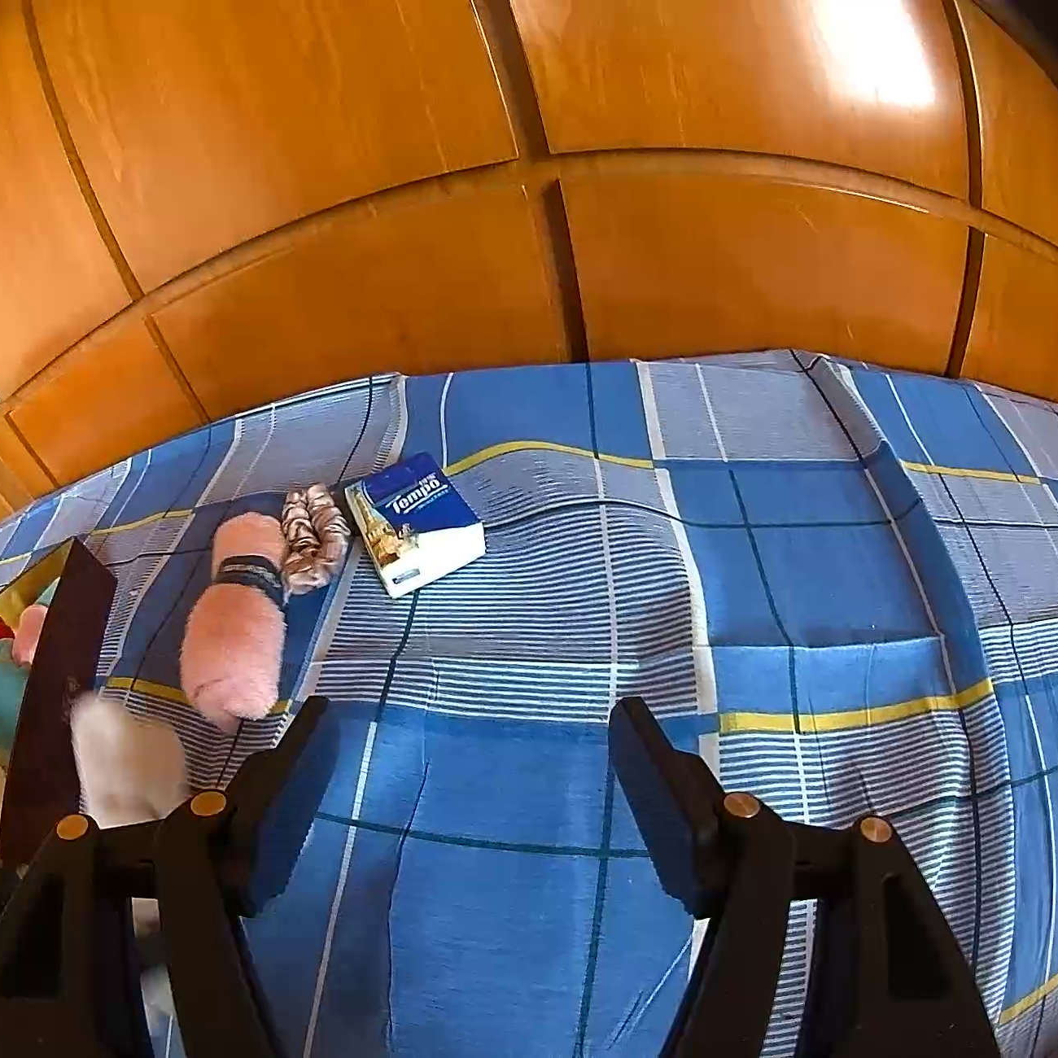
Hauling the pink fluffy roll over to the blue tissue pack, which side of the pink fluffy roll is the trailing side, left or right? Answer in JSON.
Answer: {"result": "left"}
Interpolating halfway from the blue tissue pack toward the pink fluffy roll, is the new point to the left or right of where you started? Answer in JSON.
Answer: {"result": "left"}
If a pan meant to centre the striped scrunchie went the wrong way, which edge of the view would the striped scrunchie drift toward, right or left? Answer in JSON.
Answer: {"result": "left"}
